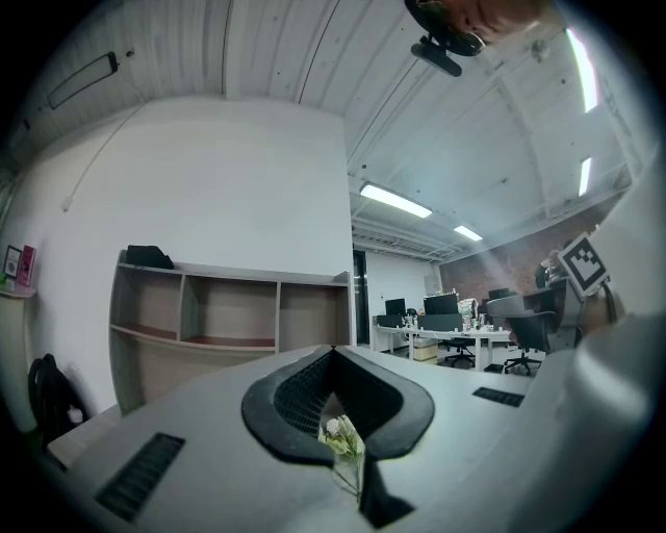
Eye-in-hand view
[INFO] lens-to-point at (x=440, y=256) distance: 4.55 m
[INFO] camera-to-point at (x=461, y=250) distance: 3.96 m
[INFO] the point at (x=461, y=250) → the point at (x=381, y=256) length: 2.62 m
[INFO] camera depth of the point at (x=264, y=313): 0.56 m
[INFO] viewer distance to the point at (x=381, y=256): 4.12 m
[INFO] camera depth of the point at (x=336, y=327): 0.63 m
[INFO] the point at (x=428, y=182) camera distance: 1.94 m
